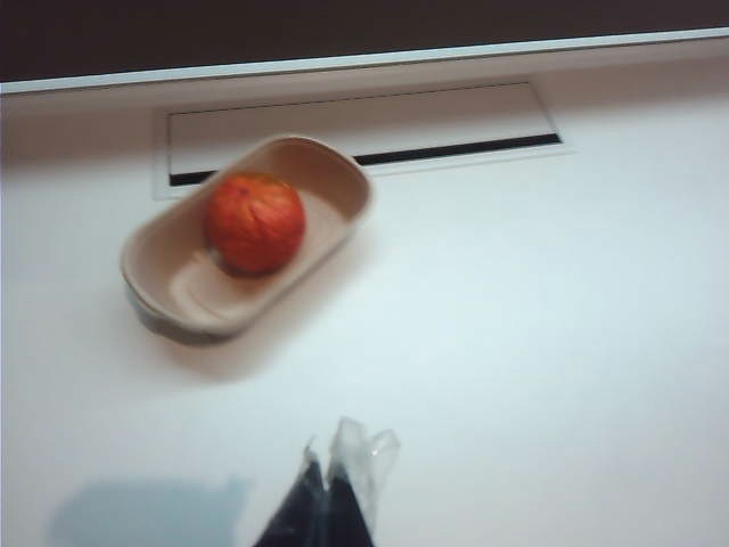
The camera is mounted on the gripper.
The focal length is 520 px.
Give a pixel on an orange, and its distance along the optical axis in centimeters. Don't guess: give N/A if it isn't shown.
column 255, row 222, 35.2 cm
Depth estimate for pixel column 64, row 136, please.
46.9 cm
